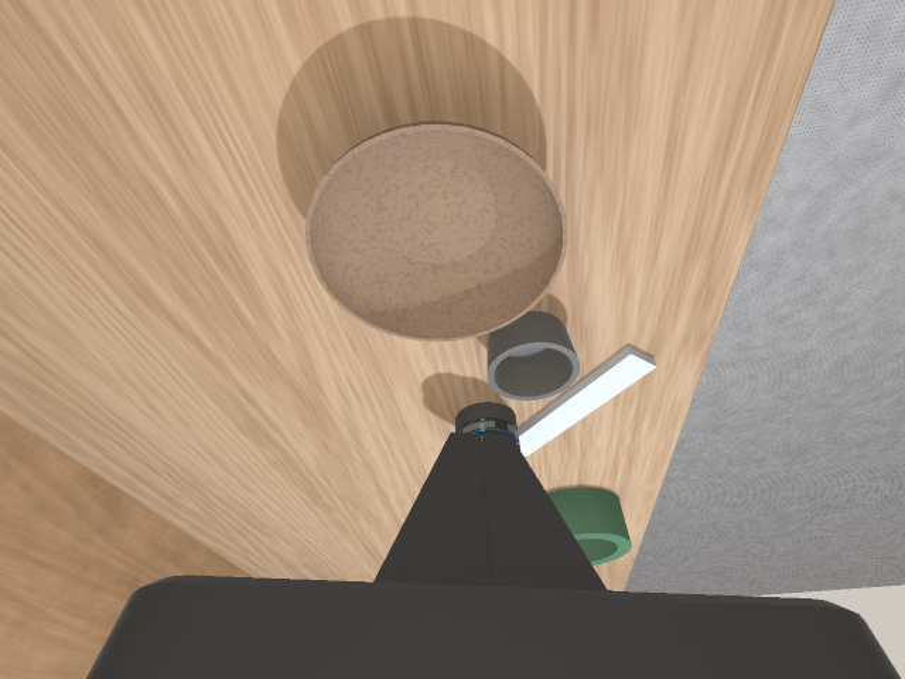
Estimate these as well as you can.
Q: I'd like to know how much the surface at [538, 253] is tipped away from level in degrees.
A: 52
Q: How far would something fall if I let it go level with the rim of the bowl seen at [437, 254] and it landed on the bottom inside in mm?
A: 33
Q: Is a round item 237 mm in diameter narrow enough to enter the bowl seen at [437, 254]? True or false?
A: false
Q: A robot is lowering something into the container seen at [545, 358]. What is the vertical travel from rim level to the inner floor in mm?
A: 27
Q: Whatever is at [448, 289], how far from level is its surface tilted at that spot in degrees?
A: 39
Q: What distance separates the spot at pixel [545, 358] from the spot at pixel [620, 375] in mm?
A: 60
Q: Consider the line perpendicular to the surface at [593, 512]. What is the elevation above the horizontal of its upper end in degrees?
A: 0
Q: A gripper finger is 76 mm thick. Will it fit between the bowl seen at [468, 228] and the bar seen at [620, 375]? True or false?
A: true
